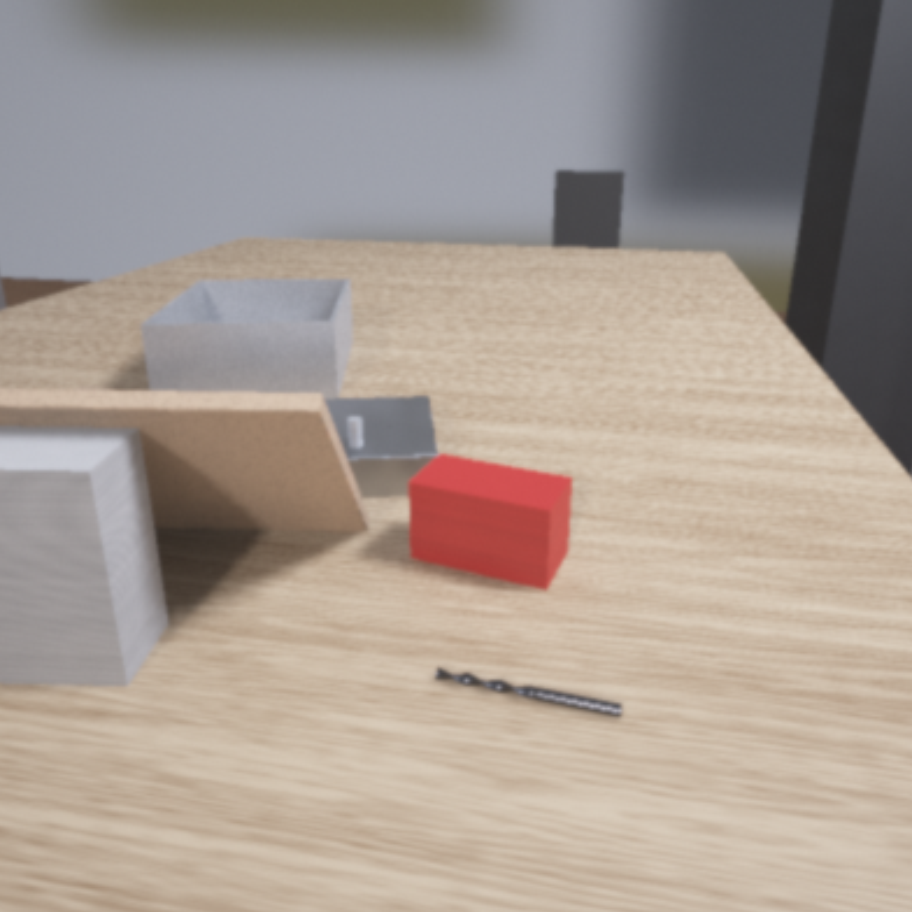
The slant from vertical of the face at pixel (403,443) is 90 deg.
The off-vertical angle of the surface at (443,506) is 0 deg.
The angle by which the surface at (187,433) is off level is 48 deg.
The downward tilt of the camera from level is 24 deg.
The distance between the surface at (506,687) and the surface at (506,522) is 2.7 in.
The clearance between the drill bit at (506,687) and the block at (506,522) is 2.2 in.
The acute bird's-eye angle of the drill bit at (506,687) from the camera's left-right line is 17 deg.
